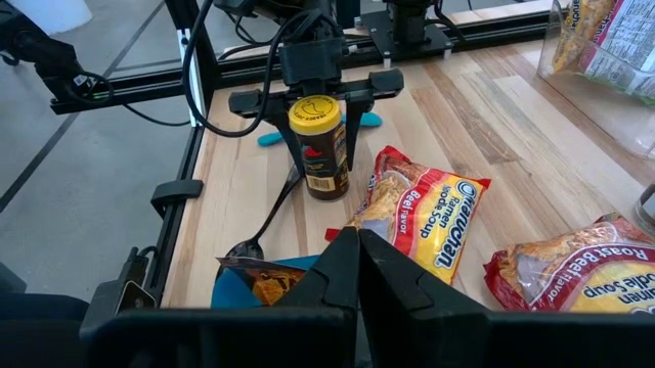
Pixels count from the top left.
Can you tell how far the yellow lid is from the camera?
a. 30.7 cm
b. 14.2 cm
Answer: a.
Is the yellow lid's width under 2.6 cm?
a. Yes
b. No
Answer: b.
Order the light-blue utensil and the black spoon by distance to the camera: which is closest?
a. the black spoon
b. the light-blue utensil
Answer: a.
Depth estimate for the snack bag located at (585, 271), please.
a. 23.3 cm
b. 49.2 cm
Answer: a.
